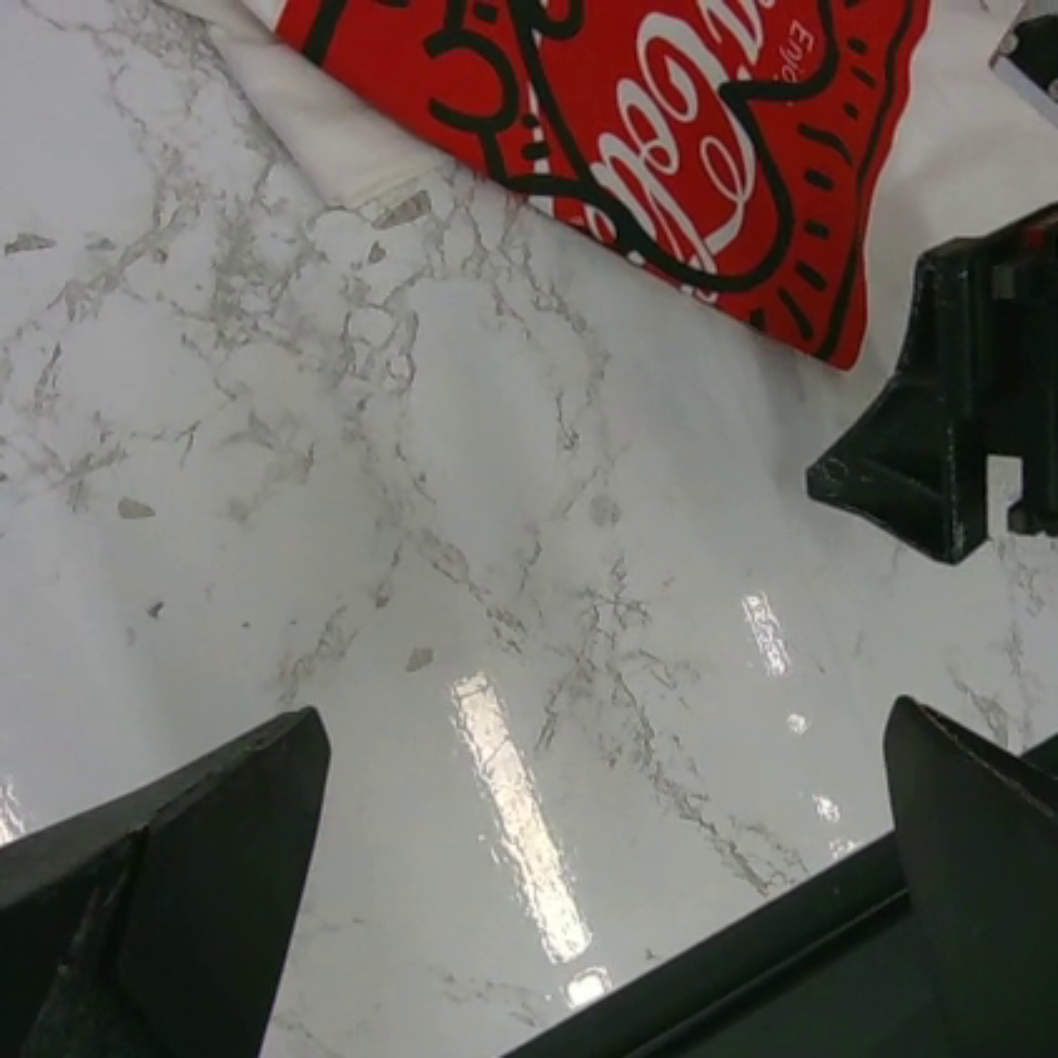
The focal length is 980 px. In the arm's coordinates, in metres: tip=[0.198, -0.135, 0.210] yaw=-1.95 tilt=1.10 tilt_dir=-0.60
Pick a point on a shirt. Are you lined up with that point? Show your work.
Shirt: pixel (710, 151)
Spot straight below the gripper: (369, 756)
Offset right in the image ≈ 0.123 m
Offset up in the image ≈ 0.247 m
Image right, in the arm's axes = (cos(yaw), sin(yaw)) = (cos(-1.95), sin(-1.95)) = (-0.370, -0.929)
Image up, in the arm's axes = (-sin(yaw), cos(yaw)) = (0.929, -0.370)
Move = offset right × image right + offset up × image up = 0.123 × (-0.370, -0.929) + 0.247 × (0.929, -0.370) = (0.184, -0.206) m
Target = tip + move = (0.198, -0.135) + (0.184, -0.206) = (0.382, -0.341) m
Length of the move = √(0.184² + (-0.206)²) = 0.276 m
Lined up (within 0.02 m)? 0.276 ≥ 0.02, so no
